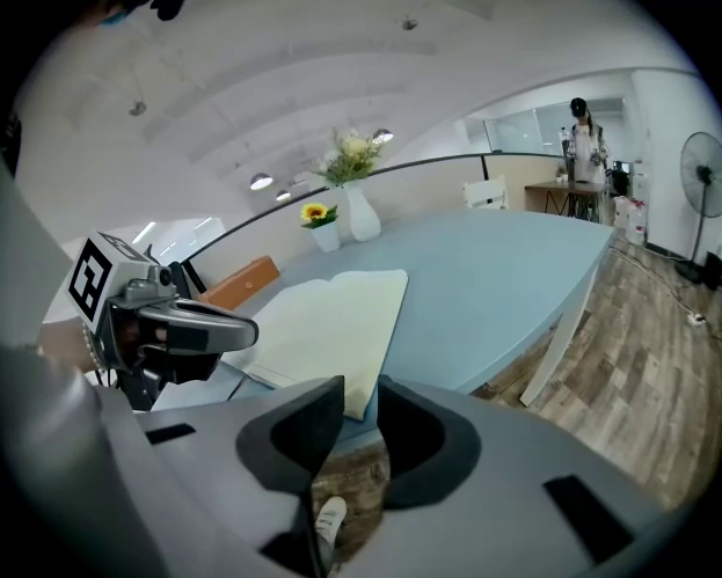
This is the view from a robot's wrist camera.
Measured from the camera, the farther of the point at column 223, row 326 and the book at column 329, row 327 is the book at column 329, row 327.
Of the point at column 442, row 243 and the point at column 362, row 145, the one in front from the camera's view is the point at column 442, row 243.
The point at column 213, row 386 lies at roughly 7 inches from the camera.
Of the point at column 398, row 143 and the point at column 430, row 348, the more remote from the camera is the point at column 398, row 143.
In this image, the depth of the point at column 385, row 349 is roughly 6 inches.
